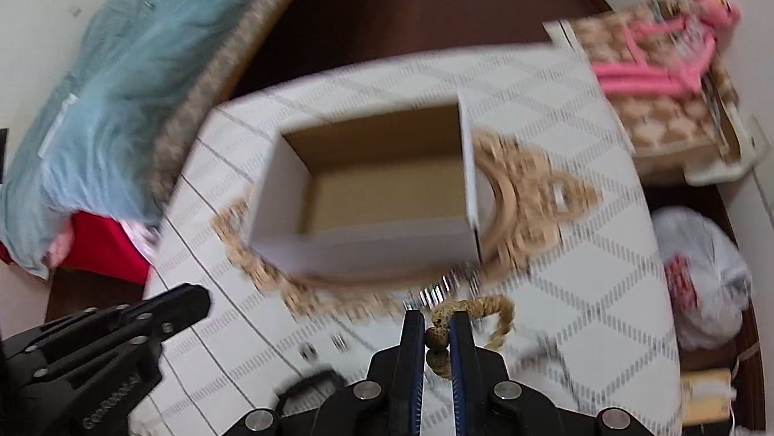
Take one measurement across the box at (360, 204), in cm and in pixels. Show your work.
Real span ≈ 14.5 cm
Edges: (347, 118), (371, 278)
Span in the image = √((371 - 347)² + (278 - 118)²) = 162 px
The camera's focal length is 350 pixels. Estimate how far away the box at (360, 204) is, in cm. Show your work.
Distance from the camera = focal length × real span / span in the image = 350 × 14.5 / 162 = 31.3 cm
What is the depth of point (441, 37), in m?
1.18
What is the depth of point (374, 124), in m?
0.30
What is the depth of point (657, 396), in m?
0.21
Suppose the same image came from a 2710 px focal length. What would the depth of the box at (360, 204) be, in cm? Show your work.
Distance from the camera = focal length × real span / span in the image = 2710 × 14.5 / 162 = 242.6 cm
